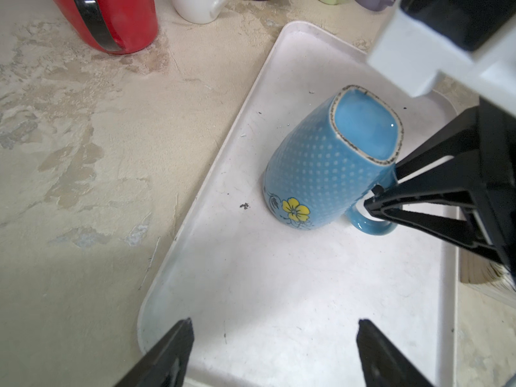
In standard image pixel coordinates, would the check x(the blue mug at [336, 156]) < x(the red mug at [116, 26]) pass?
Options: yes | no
no

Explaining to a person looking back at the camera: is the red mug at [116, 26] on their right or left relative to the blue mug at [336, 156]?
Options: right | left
right

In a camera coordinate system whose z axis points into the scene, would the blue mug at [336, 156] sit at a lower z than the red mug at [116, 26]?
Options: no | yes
yes

